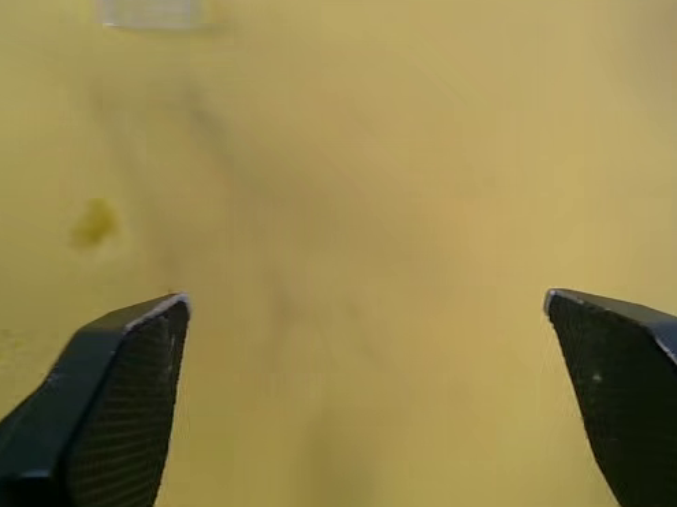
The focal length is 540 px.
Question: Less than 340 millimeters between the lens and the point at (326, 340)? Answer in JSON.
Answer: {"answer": true}

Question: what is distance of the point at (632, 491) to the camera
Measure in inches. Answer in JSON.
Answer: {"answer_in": 3.0}

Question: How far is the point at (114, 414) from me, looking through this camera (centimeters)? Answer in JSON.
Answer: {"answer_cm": 6.5}

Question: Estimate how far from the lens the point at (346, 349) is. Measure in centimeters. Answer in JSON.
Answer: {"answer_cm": 14.1}

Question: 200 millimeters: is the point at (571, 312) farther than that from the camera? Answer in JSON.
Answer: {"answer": false}

